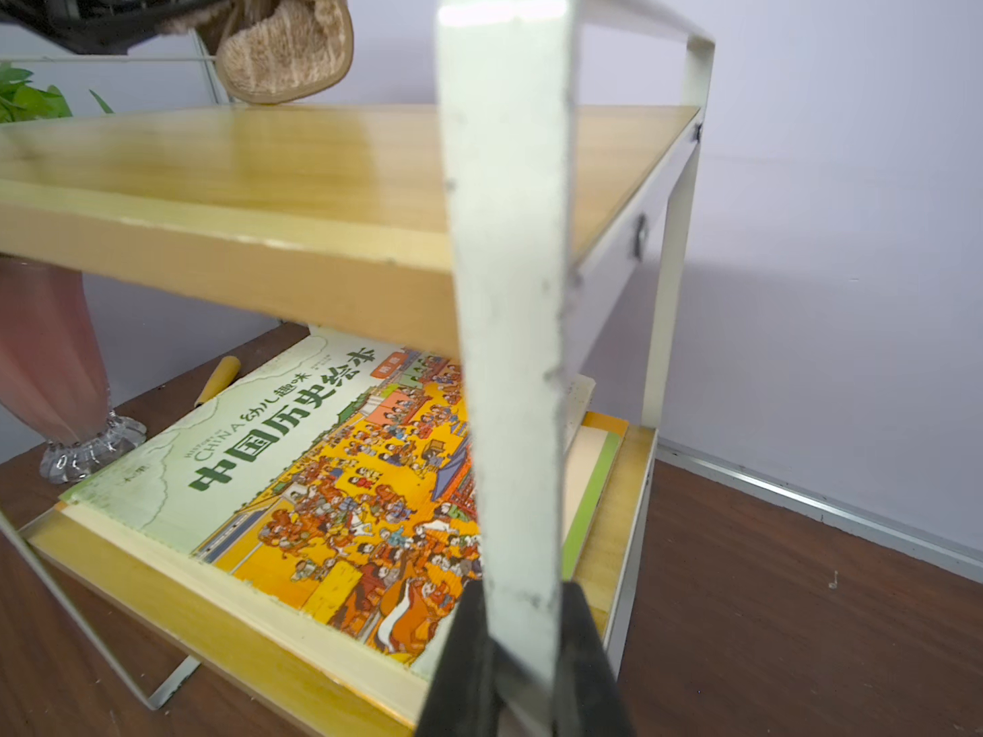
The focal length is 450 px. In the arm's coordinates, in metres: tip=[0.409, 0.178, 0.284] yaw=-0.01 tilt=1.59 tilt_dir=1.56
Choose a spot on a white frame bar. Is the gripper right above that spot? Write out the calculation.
White frame bar: at (516, 11)
Where the gripper would land: below the picture
Gap right in the picture ≈ 0.005 m
Gap up in the picture ≈ -0.015 m, ignoring height (the point only appears above the landing spot because of the viewpoint)
Picture right, in the arm's axes = (cos(yaw), sin(yaw)) = (cos(-0.01), sin(-0.01)) = (1.000, -0.010)
Picture up, in the arm's axes = (-sin(yaw), cos(yaw)) = (0.010, 1.000)
Move = gap right × picture right + gap up × picture up = 0.005 × (1.000, -0.010) + (-0.015) × (0.010, 1.000) = (0.005, -0.015) m
New position = tip + move = (0.409, 0.178) + (0.005, -0.015) = (0.414, 0.163) m
Distance to move = √(0.005² + (-0.015)²) = 0.016 m
Lined up (within 0.02 m)? 0.016 < 0.02, so yes
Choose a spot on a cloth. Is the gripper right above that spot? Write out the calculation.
Cloth: at (279, 34)
Where the gripper would land: below the picture
Gap right in the picture ≈ -0.144 m
Gap up in the picture ≈ 0.285 m
Picture right, in the arm's axes = (cos(yaw), sin(yaw)) = (cos(-0.01), sin(-0.01)) = (1.000, -0.010)
Picture up, in the arm's axes = (-sin(yaw), cos(yaw)) = (0.010, 1.000)
Move = gap right × picture right + gap up × picture up = -0.144 × (1.000, -0.010) + 0.285 × (0.010, 1.000) = (-0.141, 0.286) m
New position = tip + move = (0.409, 0.178) + (-0.141, 0.286) = (0.268, 0.464) m
Distance to move = √((-0.141)² + 0.286²) = 0.319 m
Lined up (within 0.02 m)? 0.319 ≥ 0.02, so no
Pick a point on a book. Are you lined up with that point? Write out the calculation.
Book: at (296, 499)
Where the gripper would land: below the picture
Gap right in the picture ≈ -0.109 m
Gap up in the picture ≈ 0.115 m
Picture right, in the arm's axes = (cos(yaw), sin(yaw)) = (cos(-0.01), sin(-0.01)) = (1.000, -0.010)
Picture up, in the arm's axes = (-sin(yaw), cos(yaw)) = (0.010, 1.000)
Move = gap right × picture right + gap up × picture up = -0.109 × (1.000, -0.010) + 0.115 × (0.010, 1.000) = (-0.108, 0.116) m
New position = tip + move = (0.409, 0.178) + (-0.108, 0.116) = (0.301, 0.294) m
Distance to move = √((-0.108)² + 0.116²) = 0.158 m
Lined up (within 0.02 m)? 0.158 ≥ 0.02, so no
